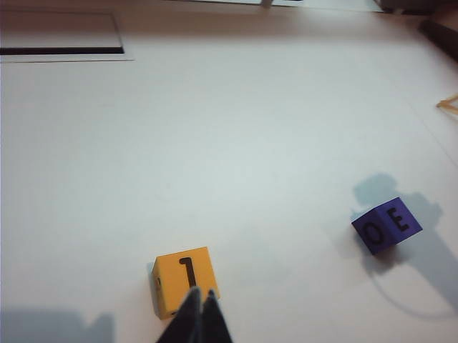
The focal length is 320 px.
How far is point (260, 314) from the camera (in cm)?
36.1
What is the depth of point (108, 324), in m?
0.315
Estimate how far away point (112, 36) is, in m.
0.524
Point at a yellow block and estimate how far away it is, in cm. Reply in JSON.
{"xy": [179, 275], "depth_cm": 30.8}
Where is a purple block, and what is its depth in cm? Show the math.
Pixel: (386, 225)
Endpoints: (361, 239), (410, 212)
Size in pixels = √((410 − 361)² + (239 − 212)²) = 56 px
True size ≈ 7.2 cm
Depth = focal length × true size ÷ size in pixels = 320 × 7.2 ÷ 56 = 41.1 cm
